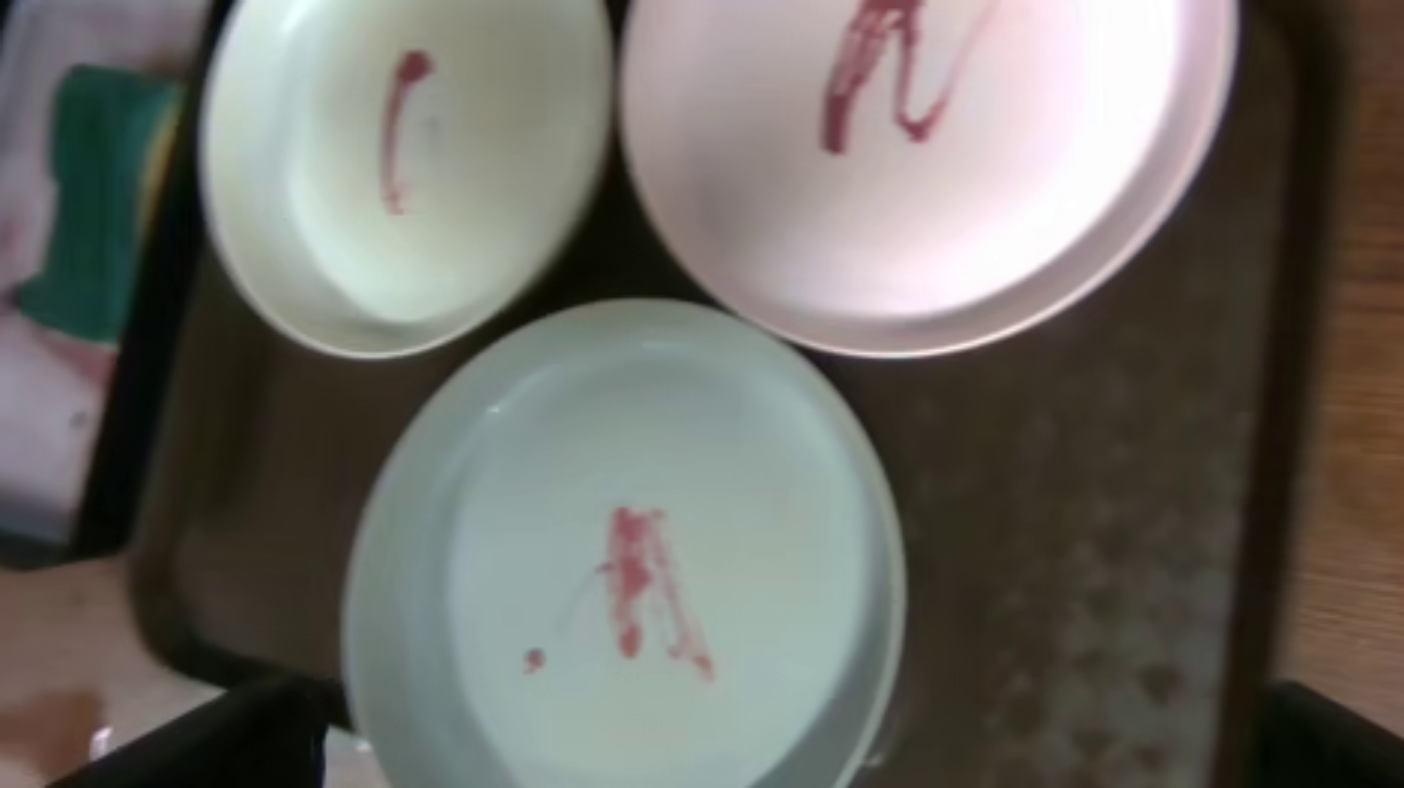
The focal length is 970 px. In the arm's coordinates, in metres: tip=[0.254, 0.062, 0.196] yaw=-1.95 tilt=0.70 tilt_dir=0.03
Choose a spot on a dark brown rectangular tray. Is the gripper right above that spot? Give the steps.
Dark brown rectangular tray: at (1088, 446)
Spot straight below the gripper: (999, 626)
Error right in the picture ≈ 0.028 m
Error up in the picture ≈ 0.052 m
Picture right, in the arm's axes = (cos(yaw), sin(yaw)) = (cos(-1.95), sin(-1.95)) = (-0.370, -0.929)
Picture up, in the arm's axes = (-sin(yaw), cos(yaw)) = (0.929, -0.370)
Move = error right · picture right + error up · picture up = 0.028 · (-0.370, -0.929) + 0.052 · (0.929, -0.370) = (0.038, -0.045) m
Target = tip + move = (0.254, 0.062) + (0.038, -0.045) = (0.292, 0.017) m
Length of the move = √(0.038² + (-0.045)²) = 0.059 m
Lined up (within 0.02 m)? 0.059 ≥ 0.02, so no
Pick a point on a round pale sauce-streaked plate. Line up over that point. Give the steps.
Round pale sauce-streaked plate: at (622, 628)
Spot straight below the gripper: (999, 626)
Error right in the picture ≈ -0.116 m
Error up in the picture ≈ -0.003 m
Picture right, in the arm's axes = (cos(yaw), sin(yaw)) = (cos(-1.95), sin(-1.95)) = (-0.370, -0.929)
Picture up, in the arm's axes = (-sin(yaw), cos(yaw)) = (0.929, -0.370)
Move = error right · picture right + error up · picture up = -0.116 · (-0.370, -0.929) + (-0.003) · (0.929, -0.370) = (0.040, 0.109) m
Target = tip + move = (0.254, 0.062) + (0.040, 0.109) = (0.294, 0.171) m
Length of the move = √(0.040² + 0.109²) = 0.116 m
Lined up before moving (within 0.02 m)? 0.116 ≥ 0.02, so no
